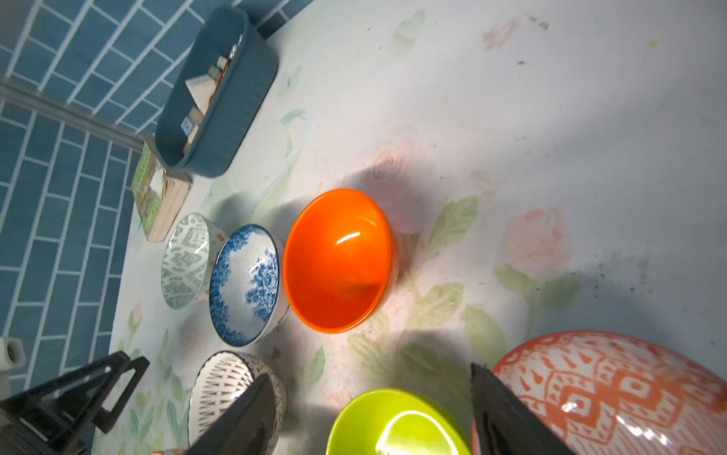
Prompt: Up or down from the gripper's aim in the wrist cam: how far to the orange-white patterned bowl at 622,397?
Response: 5.9 cm down

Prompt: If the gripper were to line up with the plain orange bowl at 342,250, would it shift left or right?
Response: Left

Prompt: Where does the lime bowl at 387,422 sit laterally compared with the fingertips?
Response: 1.6 cm to the right

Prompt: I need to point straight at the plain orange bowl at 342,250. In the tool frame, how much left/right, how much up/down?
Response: 2.7 cm to the left and 4.1 cm down

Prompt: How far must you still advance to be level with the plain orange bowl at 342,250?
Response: 16.3 cm

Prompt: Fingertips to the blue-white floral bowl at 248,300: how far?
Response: 25.9 cm

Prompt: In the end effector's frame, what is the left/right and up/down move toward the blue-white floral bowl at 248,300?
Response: 14.5 cm to the left and 11.6 cm down

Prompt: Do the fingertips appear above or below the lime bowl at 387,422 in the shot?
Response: Above

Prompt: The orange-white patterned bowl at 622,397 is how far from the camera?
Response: 15.1 cm

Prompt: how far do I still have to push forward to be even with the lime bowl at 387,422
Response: 6.3 cm

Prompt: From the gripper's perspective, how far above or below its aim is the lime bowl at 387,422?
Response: 13.6 cm down

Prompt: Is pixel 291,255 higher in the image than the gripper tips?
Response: Yes

